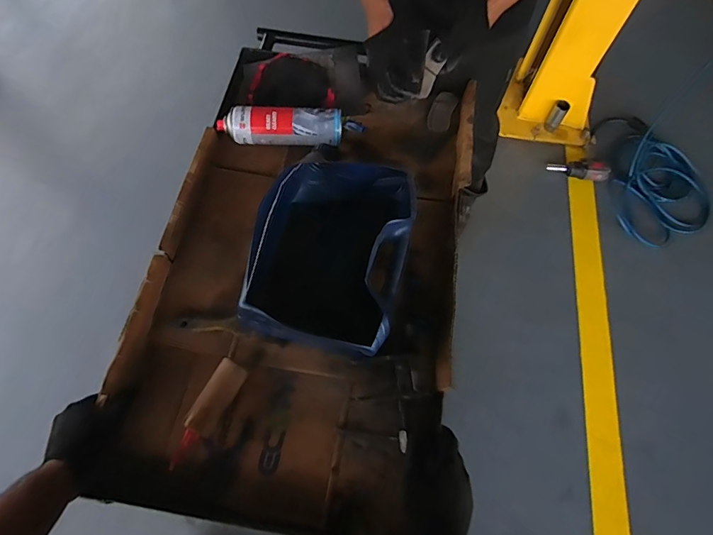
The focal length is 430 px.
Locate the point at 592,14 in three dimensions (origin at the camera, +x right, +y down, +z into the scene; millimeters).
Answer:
(823, -880, 1498)

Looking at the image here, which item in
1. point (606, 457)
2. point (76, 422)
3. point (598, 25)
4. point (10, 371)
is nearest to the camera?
point (76, 422)

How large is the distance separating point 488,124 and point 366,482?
0.969 m

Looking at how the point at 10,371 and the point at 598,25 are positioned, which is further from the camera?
the point at 10,371

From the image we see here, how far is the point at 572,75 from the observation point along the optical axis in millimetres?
1696

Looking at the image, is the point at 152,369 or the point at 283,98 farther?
the point at 283,98

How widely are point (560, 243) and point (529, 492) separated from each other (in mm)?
924

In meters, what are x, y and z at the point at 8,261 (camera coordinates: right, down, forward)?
(-1.366, -0.024, 1.687)

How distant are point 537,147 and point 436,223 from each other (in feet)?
4.642

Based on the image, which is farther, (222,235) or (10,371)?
(10,371)

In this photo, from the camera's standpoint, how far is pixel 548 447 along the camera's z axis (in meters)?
1.447

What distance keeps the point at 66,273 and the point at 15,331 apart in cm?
28.6

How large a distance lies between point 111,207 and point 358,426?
5.539ft

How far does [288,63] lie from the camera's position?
85.3 centimetres

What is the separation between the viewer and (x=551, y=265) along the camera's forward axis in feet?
5.631

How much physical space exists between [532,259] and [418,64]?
1.219 metres

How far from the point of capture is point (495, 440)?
5.119 feet

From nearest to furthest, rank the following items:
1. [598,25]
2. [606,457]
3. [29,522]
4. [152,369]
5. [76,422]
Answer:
[29,522] < [76,422] < [152,369] < [606,457] < [598,25]

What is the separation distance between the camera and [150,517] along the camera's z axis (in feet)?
4.276

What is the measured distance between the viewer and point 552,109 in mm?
1837

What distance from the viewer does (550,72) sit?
1.691 m

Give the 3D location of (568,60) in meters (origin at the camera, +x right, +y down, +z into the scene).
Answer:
(0.812, -0.790, 1.645)

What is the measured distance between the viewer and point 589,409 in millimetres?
1433
